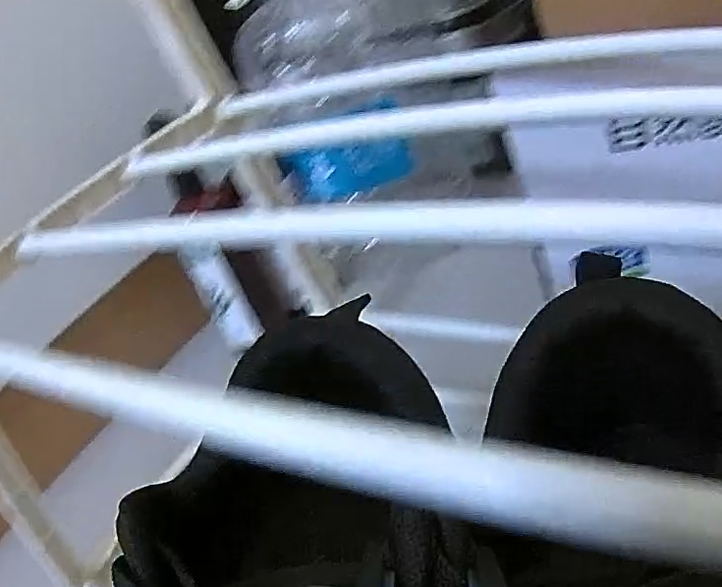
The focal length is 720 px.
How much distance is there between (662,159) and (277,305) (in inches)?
13.49

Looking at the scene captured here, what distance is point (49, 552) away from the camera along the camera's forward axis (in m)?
0.334

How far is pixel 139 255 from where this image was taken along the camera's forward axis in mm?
592

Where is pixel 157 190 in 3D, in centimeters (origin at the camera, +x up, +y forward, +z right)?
(8.8, 58.4, -16.9)

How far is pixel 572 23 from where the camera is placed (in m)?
0.475

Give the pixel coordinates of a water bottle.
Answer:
(325,33)

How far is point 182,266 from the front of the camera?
63.4cm

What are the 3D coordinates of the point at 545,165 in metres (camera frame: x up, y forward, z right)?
(0.063, 0.338, 0.087)

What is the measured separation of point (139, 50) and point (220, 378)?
285 mm

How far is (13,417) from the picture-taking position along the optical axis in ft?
1.657

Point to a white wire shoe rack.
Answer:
[541,230]

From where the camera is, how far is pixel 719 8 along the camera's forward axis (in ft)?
1.409

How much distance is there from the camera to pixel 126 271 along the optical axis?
22.91 inches

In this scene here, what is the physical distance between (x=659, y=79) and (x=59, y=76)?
44.1cm

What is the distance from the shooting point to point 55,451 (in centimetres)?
53.4
